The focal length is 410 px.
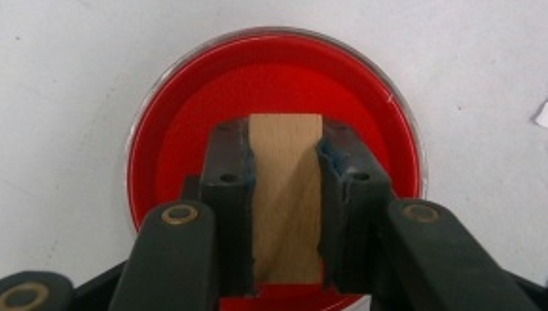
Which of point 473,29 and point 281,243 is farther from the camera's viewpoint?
point 473,29

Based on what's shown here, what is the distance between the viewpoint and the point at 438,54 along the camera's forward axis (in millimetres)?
120

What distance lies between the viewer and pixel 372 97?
0.349 ft

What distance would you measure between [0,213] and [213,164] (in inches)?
3.49

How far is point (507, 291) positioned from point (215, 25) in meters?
0.100

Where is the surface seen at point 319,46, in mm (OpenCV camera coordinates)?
(11, -27, 106)

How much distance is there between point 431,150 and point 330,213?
0.052 m

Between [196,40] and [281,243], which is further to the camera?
[196,40]

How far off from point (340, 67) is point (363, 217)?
4.6 centimetres

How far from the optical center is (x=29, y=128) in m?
0.124

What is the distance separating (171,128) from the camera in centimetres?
10.9

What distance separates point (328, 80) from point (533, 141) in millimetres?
62

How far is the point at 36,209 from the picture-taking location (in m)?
0.124

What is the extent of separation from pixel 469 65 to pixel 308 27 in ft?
0.153

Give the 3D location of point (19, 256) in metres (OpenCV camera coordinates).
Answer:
(-0.080, 0.032, 0.124)

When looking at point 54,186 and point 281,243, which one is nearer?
point 281,243

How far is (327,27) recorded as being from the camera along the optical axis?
0.396 ft

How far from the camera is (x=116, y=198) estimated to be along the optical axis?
123mm

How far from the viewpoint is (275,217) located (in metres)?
0.091

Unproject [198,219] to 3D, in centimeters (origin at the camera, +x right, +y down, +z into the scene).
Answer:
(-1.3, 1.1, 6.9)

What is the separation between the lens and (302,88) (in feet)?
0.355
